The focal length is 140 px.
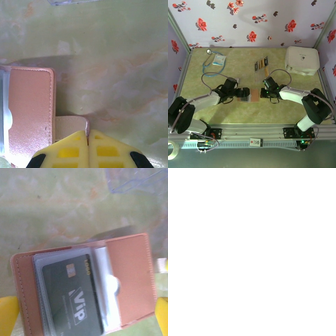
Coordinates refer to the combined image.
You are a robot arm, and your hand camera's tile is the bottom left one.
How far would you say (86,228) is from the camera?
156 millimetres

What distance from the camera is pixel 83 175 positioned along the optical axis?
0.524 ft

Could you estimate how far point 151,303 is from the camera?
0.16 metres

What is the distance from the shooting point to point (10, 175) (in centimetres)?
12.4

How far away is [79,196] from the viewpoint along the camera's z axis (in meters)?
0.15

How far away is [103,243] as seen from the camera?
0.14 meters

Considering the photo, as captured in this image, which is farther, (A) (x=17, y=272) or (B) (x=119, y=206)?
(B) (x=119, y=206)

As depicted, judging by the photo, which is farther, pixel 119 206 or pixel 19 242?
pixel 119 206

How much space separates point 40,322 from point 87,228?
0.10 m

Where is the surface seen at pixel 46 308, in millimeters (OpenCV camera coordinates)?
(-29, 43, 105)

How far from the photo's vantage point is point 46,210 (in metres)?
0.14

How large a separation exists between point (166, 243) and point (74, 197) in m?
0.17

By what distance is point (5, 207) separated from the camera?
12.0 centimetres

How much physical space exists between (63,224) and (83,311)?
0.285ft

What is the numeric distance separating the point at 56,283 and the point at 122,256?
79 mm

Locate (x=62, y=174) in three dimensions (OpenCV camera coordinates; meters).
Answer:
(-0.023, -0.084, 0.148)

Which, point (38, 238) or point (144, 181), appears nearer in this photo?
point (38, 238)

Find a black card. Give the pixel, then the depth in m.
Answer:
(74, 301), 0.116 m
